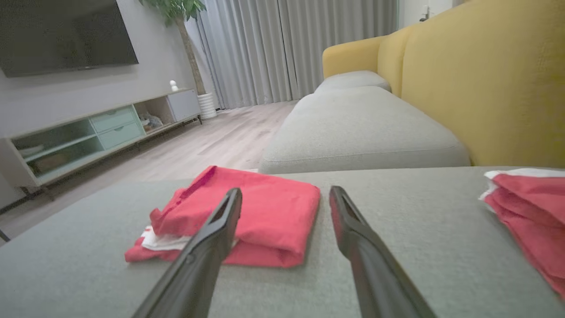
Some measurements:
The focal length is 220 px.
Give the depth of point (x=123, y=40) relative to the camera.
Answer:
It's about 223.5 cm away.
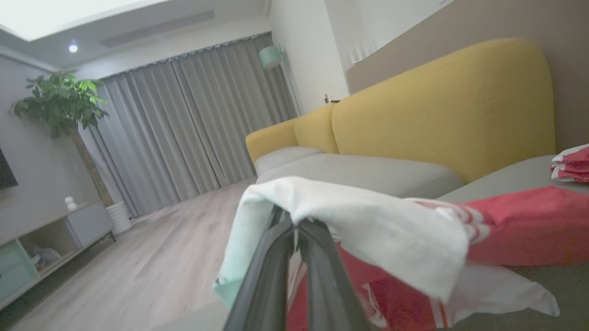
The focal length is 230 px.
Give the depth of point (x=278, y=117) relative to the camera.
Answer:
It's about 364.0 cm away.
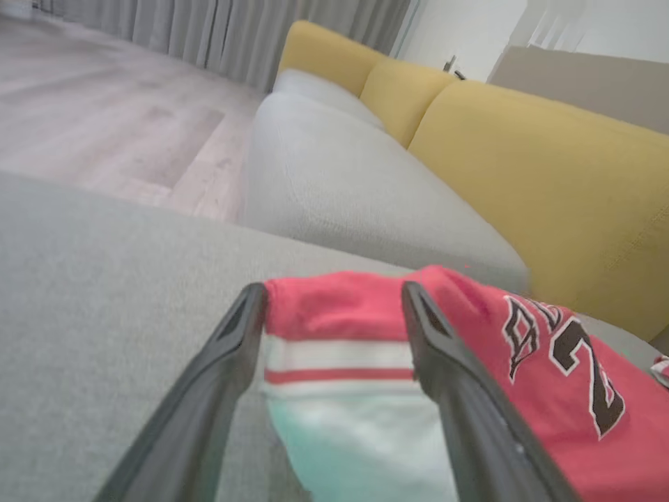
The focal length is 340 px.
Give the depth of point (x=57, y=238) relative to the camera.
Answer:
It's about 22.6 cm away.
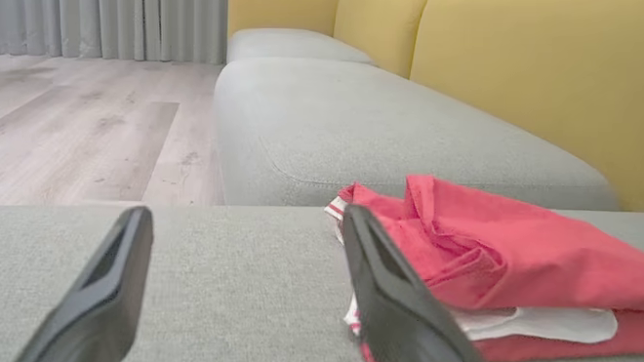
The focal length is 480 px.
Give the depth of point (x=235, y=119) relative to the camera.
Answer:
It's about 101.1 cm away.
